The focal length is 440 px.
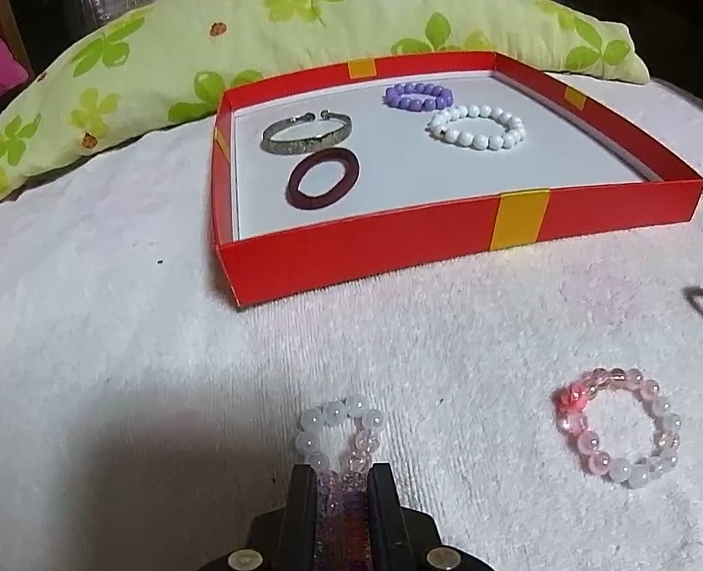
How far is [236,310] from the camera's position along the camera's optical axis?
181 mm

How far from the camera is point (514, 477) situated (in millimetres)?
115

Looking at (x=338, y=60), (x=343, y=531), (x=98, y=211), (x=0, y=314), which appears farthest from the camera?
(x=338, y=60)

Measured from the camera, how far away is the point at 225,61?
1.236ft

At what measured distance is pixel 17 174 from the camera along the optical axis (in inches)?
14.34

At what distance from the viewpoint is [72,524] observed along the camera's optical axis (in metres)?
0.112

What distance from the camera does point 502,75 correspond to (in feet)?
1.231

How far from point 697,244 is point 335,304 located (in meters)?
0.206

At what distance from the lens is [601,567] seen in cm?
9.1

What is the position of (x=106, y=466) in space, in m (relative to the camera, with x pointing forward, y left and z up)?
(0.129, 0.090, -0.062)

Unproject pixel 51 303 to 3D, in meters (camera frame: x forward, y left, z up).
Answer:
(0.203, 0.169, -0.002)

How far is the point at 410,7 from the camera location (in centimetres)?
39.2

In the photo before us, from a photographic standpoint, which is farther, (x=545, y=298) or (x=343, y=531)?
(x=545, y=298)

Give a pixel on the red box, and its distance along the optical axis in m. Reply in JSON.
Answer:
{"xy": [520, 221], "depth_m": 0.179}

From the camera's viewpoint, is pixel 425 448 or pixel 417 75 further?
pixel 417 75

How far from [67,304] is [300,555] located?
199 mm

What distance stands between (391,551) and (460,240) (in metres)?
0.133

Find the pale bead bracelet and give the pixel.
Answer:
(340, 447)

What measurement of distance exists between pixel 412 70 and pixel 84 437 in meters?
0.393
